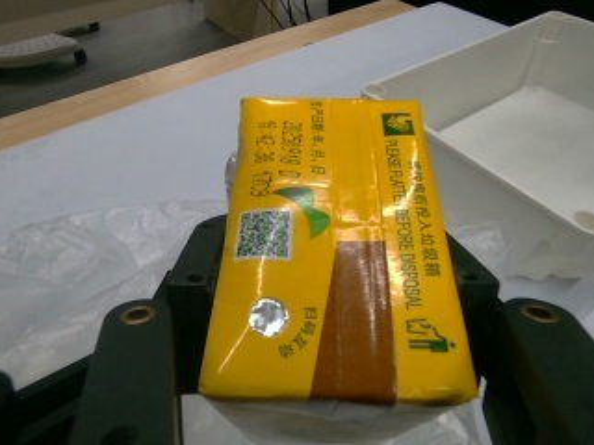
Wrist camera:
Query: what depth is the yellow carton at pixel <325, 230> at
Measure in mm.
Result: 80 mm.
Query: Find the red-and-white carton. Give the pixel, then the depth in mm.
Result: I can't see the red-and-white carton here.
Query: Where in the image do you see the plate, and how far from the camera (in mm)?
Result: I don't see the plate anywhere in the frame.
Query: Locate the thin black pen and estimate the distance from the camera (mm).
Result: There isn't a thin black pen in this view.
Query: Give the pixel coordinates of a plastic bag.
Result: <19, 269>
